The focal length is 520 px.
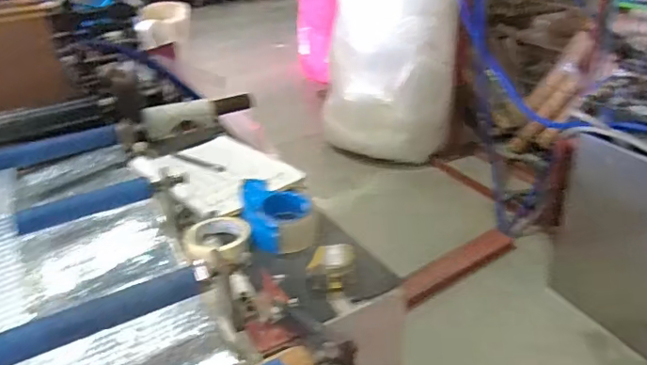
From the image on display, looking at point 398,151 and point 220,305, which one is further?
point 398,151

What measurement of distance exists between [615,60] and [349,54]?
112.4 centimetres

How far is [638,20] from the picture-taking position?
6.612 ft

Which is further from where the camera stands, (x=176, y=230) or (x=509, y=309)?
(x=509, y=309)

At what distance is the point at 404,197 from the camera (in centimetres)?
222.9

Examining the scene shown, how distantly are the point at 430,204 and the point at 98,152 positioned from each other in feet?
4.806

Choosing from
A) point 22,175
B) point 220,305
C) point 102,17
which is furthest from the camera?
point 102,17

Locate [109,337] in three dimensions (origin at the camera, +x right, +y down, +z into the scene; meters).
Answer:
(-0.266, 0.192, 0.649)

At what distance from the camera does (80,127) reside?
1124 mm

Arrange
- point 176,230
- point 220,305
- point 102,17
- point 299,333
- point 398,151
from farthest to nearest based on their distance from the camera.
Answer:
point 398,151, point 102,17, point 176,230, point 220,305, point 299,333

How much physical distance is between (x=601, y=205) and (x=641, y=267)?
0.207 metres

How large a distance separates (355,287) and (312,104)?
2.166 meters

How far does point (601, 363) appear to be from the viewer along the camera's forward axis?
1.389 metres

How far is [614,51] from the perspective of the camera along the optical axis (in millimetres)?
2151

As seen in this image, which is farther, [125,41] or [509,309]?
[509,309]

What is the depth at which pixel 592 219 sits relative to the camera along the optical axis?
1.623 metres

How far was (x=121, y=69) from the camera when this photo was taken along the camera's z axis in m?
1.205

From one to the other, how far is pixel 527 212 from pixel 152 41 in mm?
1726

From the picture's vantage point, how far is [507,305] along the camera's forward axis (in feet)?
5.569

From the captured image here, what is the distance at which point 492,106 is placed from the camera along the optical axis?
261.0 centimetres

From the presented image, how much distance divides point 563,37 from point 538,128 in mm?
449

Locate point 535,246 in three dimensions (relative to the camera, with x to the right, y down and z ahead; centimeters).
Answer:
(79.6, 24.2, 196.2)

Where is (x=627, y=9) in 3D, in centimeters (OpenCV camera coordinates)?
(119.8, -68.0, 205.9)
